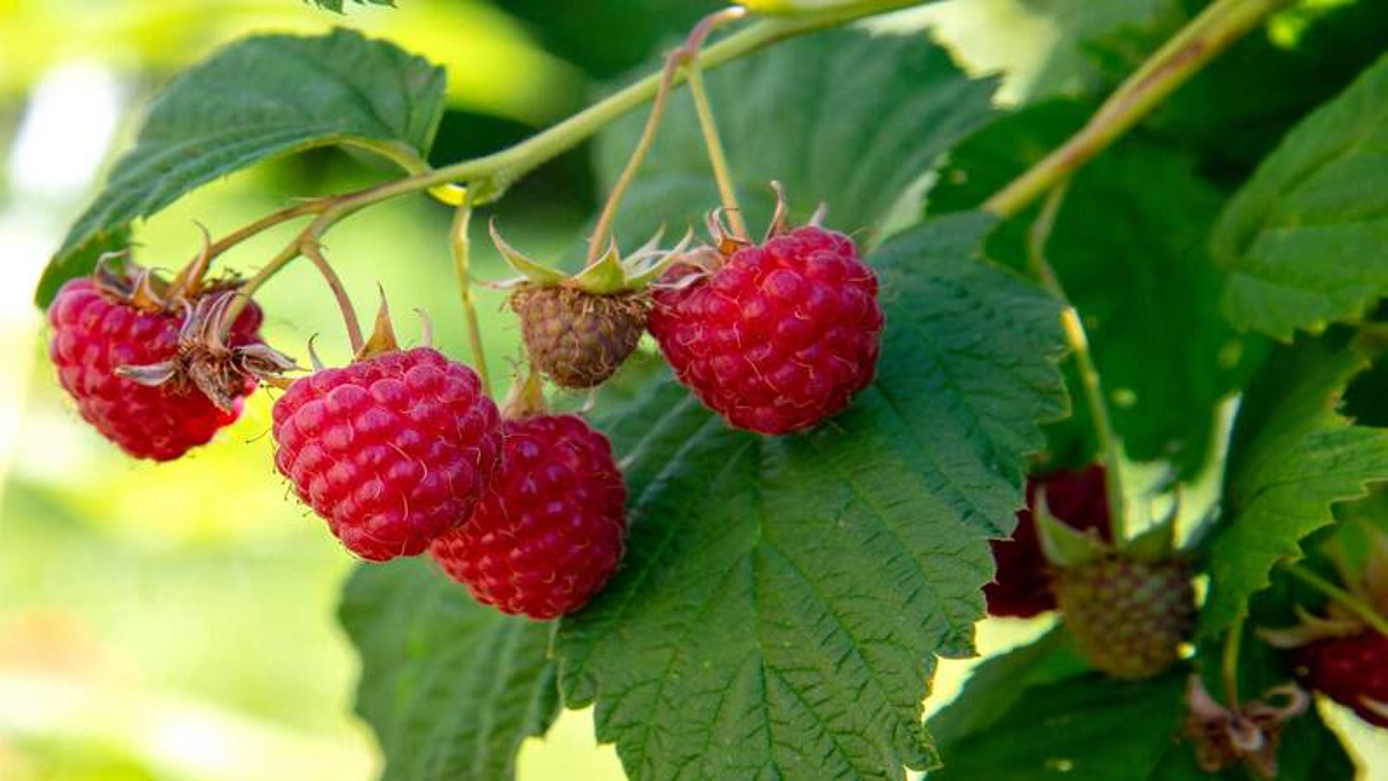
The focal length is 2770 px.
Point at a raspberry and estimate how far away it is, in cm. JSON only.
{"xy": [389, 448], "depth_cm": 23.8}
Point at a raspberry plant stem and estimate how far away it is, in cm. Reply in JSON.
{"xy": [1080, 361], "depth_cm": 30.7}
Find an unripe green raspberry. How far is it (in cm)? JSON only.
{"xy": [1128, 613], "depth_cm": 27.8}
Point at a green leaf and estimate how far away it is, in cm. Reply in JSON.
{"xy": [259, 124], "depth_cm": 27.4}
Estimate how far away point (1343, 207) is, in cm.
27.5
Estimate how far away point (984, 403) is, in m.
0.26
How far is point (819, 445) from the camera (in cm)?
26.3
